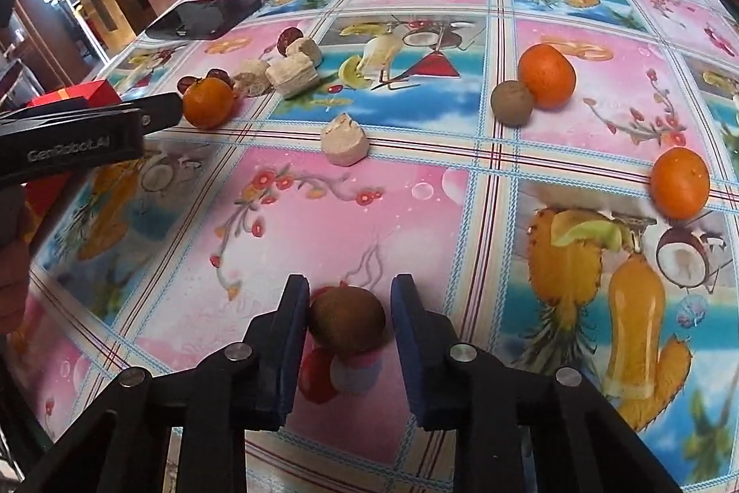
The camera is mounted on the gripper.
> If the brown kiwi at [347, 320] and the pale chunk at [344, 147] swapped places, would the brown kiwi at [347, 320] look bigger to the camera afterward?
no
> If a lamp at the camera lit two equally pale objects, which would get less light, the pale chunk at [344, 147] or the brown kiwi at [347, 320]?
the pale chunk
